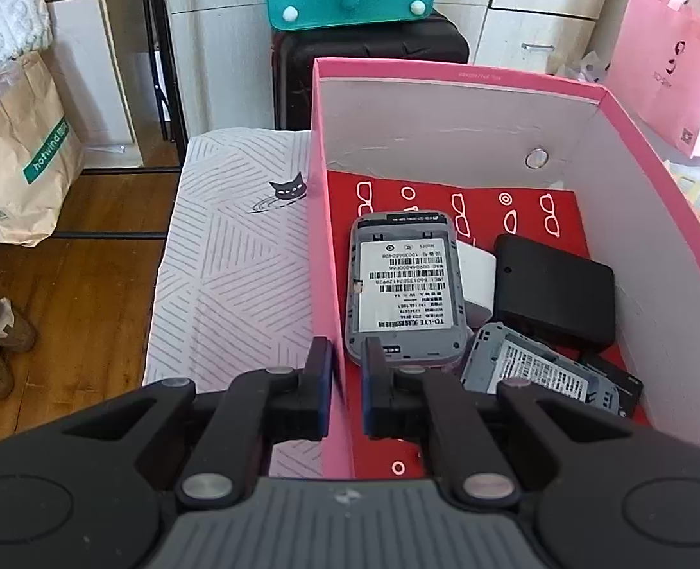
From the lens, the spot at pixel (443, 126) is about 0.295 m away.
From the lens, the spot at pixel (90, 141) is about 1.125 m away.
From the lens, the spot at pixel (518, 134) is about 0.306 m away.
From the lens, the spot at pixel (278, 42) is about 0.766 m away.
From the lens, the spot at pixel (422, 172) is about 0.320 m away.
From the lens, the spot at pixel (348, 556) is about 0.051 m away.
